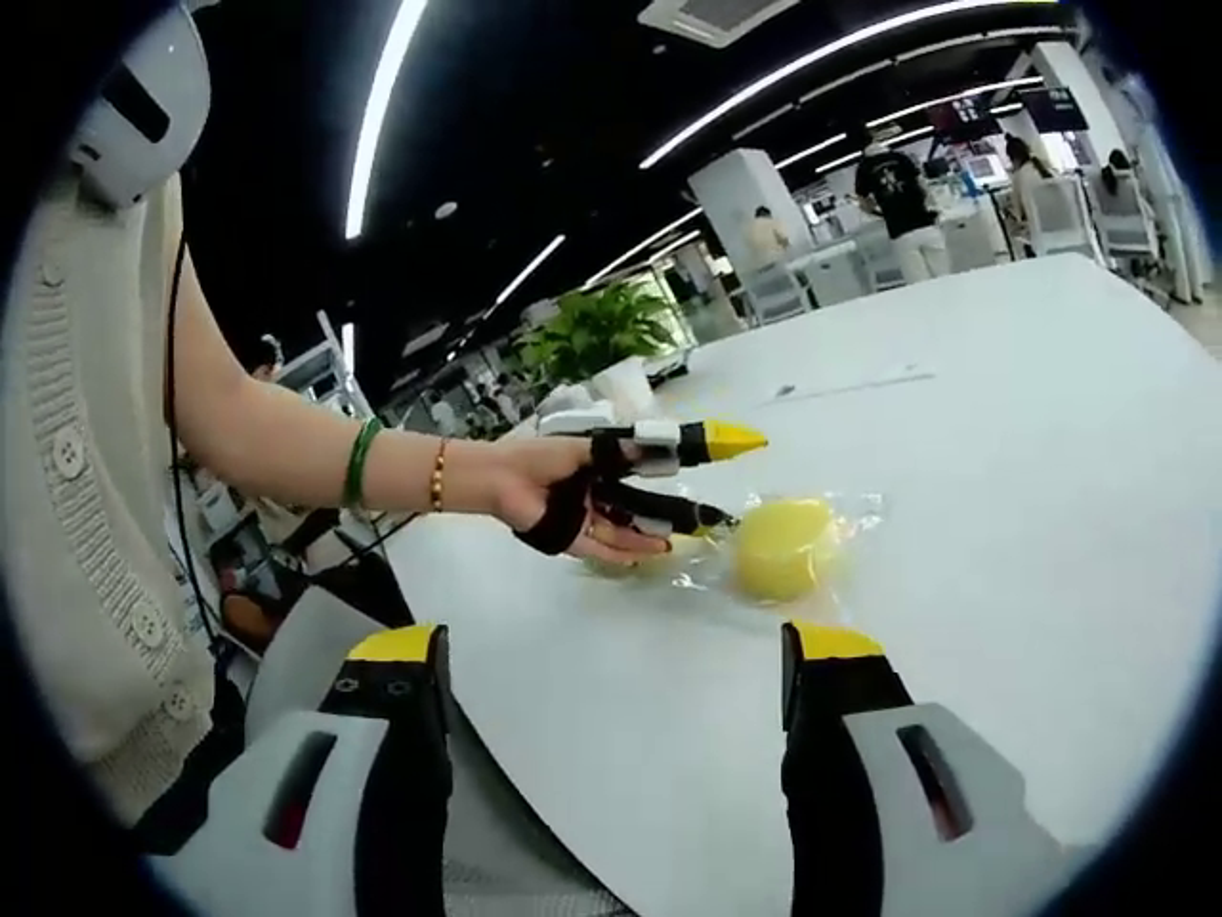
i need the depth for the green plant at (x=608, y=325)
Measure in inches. That's 34.9 in.
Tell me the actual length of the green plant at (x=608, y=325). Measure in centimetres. Probably 38.0 cm.
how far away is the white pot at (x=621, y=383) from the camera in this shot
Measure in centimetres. Looks like 92.7 cm.
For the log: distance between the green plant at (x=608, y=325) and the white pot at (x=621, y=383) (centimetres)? I get 13.7 cm.
